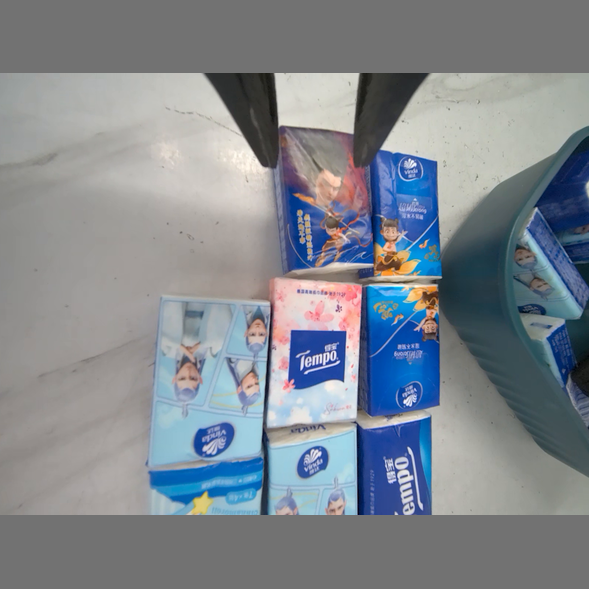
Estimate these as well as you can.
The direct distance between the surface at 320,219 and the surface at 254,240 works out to 4 centimetres.
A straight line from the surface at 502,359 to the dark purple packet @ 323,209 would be 15 centimetres long.
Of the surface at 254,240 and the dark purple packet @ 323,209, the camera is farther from the surface at 254,240.
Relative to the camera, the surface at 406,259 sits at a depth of 15 centimetres.
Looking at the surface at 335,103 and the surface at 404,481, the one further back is the surface at 335,103.
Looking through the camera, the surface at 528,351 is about 12 centimetres away.
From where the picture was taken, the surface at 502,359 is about 15 centimetres away.
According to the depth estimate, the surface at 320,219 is 13 centimetres from the camera.
